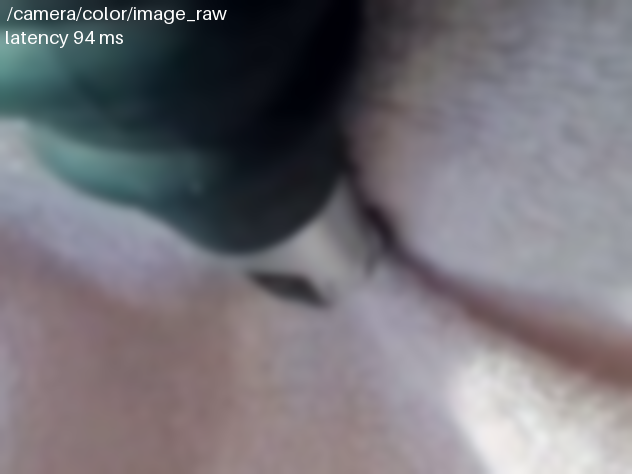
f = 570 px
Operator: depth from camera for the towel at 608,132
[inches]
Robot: 3.1
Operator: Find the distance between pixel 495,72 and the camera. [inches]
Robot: 3.1
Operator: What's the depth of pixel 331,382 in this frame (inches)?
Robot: 3.7
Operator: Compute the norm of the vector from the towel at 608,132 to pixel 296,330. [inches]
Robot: 2.3
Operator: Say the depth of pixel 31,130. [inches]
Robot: 3.0
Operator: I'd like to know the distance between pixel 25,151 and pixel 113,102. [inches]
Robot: 1.9
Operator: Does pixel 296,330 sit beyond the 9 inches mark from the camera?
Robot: no
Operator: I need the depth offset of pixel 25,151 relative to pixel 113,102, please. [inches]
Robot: 1.6
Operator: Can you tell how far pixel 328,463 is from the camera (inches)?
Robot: 3.7
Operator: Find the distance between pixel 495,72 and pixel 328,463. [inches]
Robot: 2.6
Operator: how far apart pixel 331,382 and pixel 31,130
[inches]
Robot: 2.3
